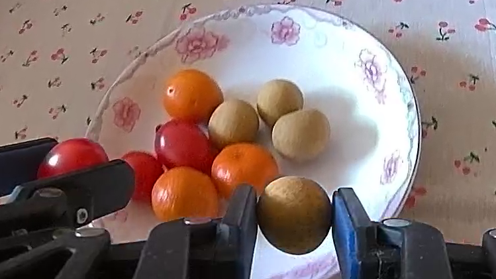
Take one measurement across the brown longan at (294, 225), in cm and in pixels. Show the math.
Actual span ~ 2.3 cm
Edge pixels: (294, 176), (294, 254)
Span in the image = 254 - 176 = 78 px
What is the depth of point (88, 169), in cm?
15.9
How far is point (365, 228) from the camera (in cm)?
10.9
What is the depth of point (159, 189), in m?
0.241
